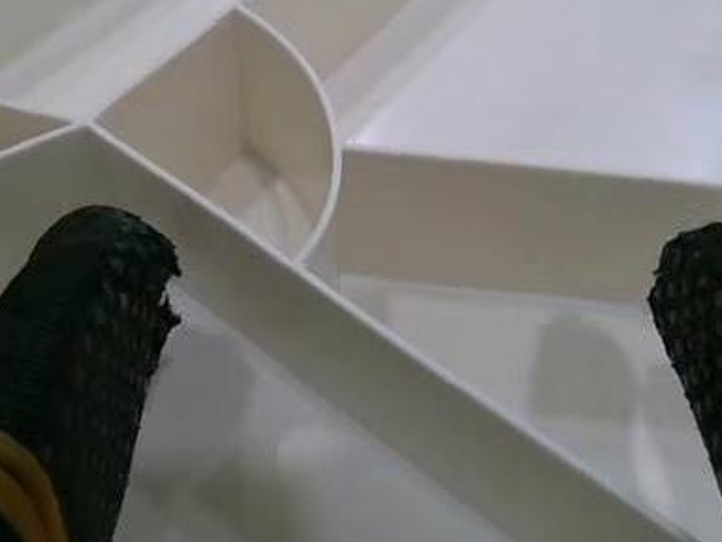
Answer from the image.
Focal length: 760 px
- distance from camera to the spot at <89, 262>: 79 mm
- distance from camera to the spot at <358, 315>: 104 mm
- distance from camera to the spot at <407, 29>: 199 mm
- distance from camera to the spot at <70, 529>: 66 mm
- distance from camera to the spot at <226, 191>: 164 mm
